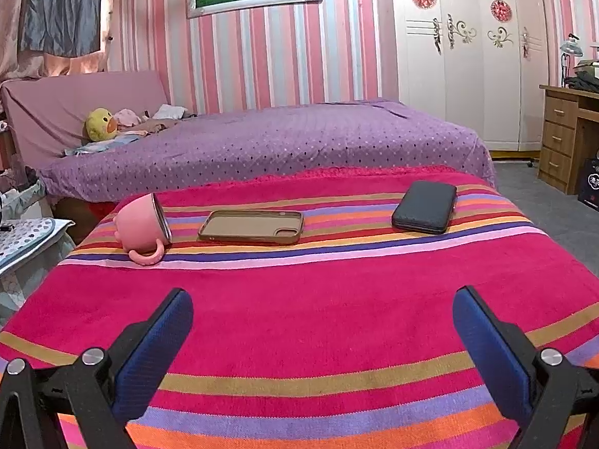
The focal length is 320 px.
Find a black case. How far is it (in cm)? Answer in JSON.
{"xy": [424, 206], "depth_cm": 45.5}
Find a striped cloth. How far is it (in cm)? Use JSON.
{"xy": [311, 327], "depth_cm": 26.8}
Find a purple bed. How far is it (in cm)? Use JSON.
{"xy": [269, 142], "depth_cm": 120.6}
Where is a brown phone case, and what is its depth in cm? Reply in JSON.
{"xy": [251, 227], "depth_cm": 45.4}
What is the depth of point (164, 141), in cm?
148.7
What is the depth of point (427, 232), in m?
0.41
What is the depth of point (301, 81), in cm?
292.9
